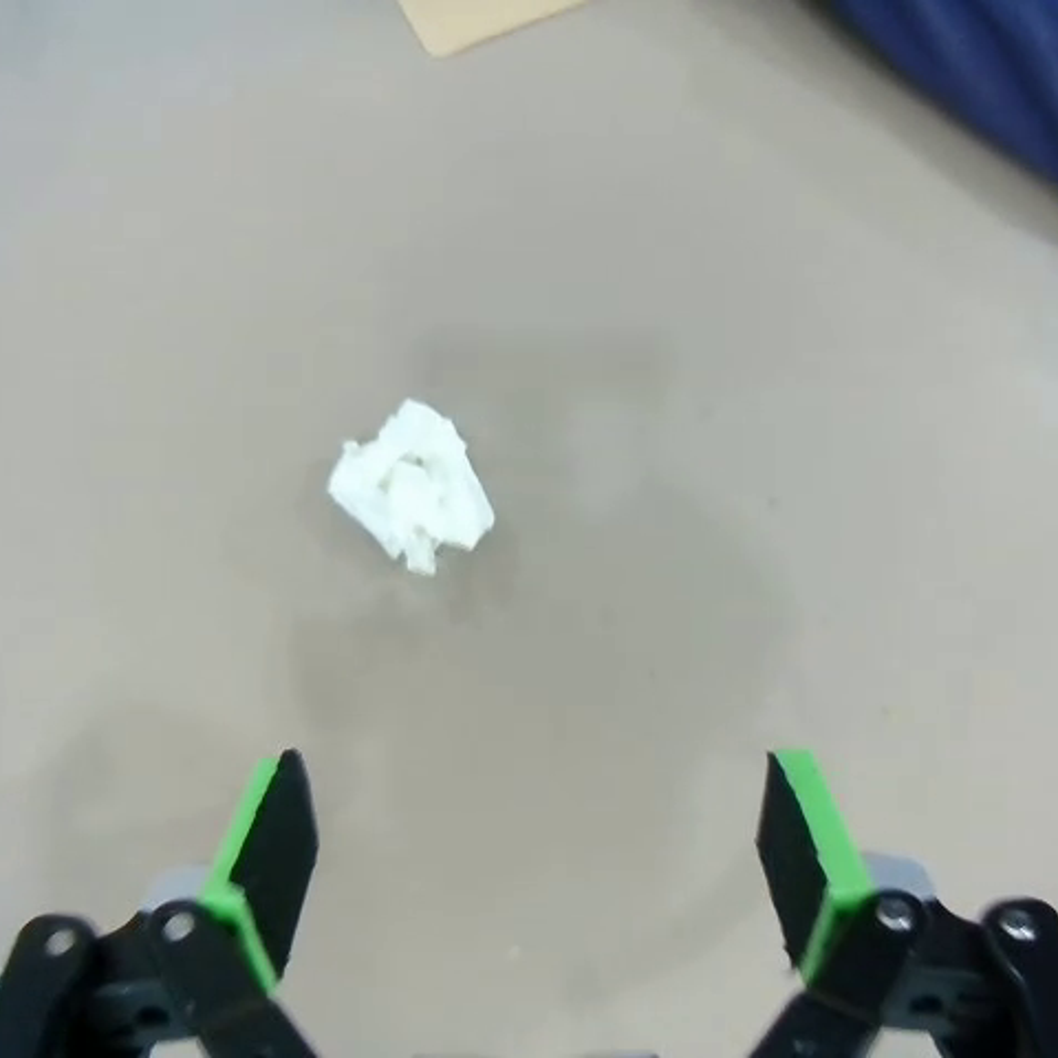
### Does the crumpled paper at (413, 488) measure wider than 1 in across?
yes

